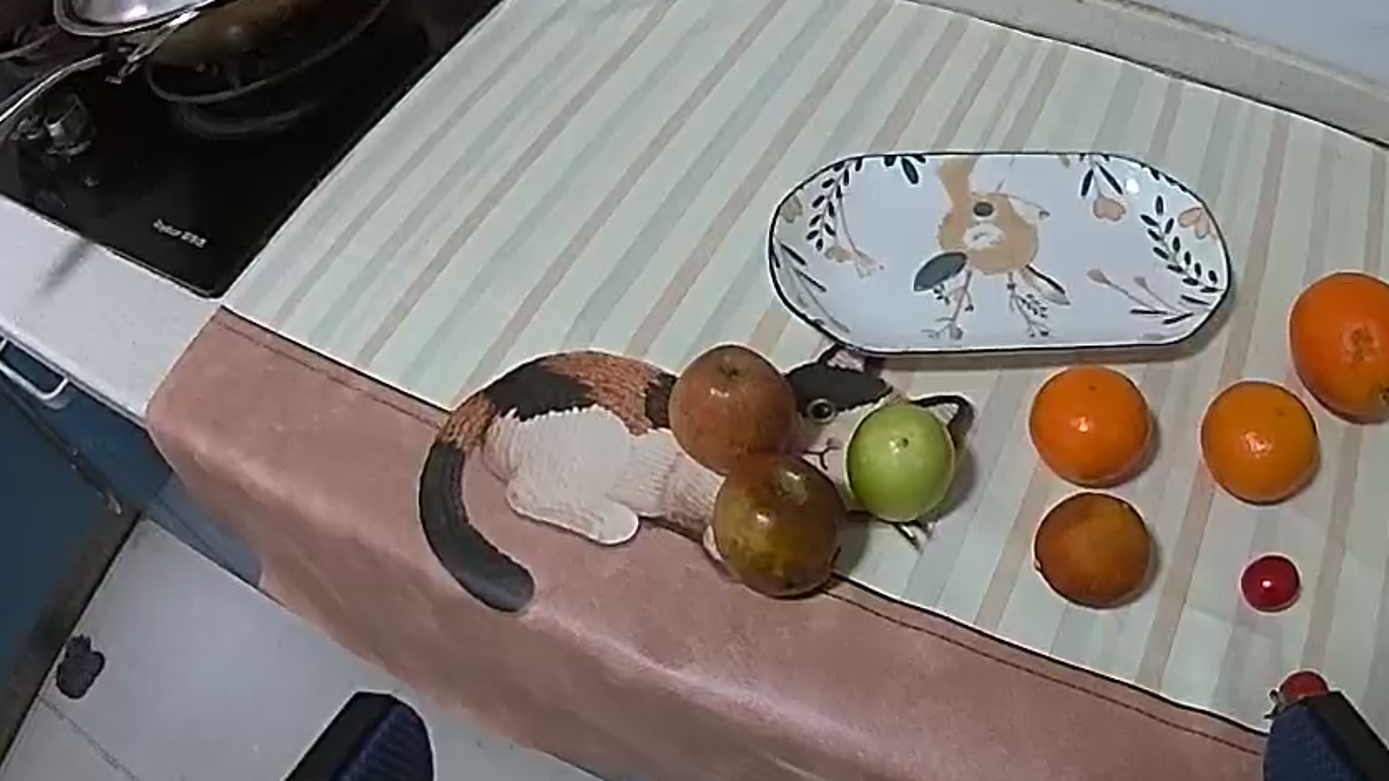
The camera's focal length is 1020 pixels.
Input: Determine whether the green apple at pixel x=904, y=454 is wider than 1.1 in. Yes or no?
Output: Yes.
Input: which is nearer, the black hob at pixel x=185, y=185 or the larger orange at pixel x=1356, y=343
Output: larger orange
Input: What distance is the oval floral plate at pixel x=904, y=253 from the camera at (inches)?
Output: 24.2
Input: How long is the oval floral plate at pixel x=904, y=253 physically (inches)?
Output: 11.0
